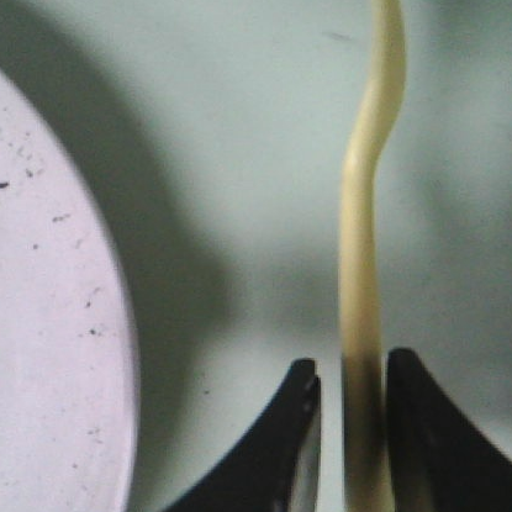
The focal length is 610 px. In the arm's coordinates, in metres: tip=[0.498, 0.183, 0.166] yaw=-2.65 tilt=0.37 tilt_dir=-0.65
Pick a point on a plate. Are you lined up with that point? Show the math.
Plate: at (46, 347)
Spot straight below the gripper: (363, 401)
Gap right in the image ≈ -0.088 m
Gap up in the image ≈ 0.004 m
Image right, in the arm's axes = (cos(yaw), sin(yaw)) = (cos(-2.65), sin(-2.65)) = (-0.882, -0.472)
Image up, in the arm's axes = (-sin(yaw), cos(yaw)) = (0.472, -0.882)
Move = gap right × image right + gap up × image up = -0.088 × (-0.882, -0.472) + 0.004 × (0.472, -0.882) = (0.080, 0.038) m
Goal = tip + move = (0.498, 0.183) + (0.080, 0.038) = (0.578, 0.221) m
Distance to move = √(0.080² + 0.038²) = 0.089 m
Lined up (within 0.02 m)? 0.089 ≥ 0.02, so no
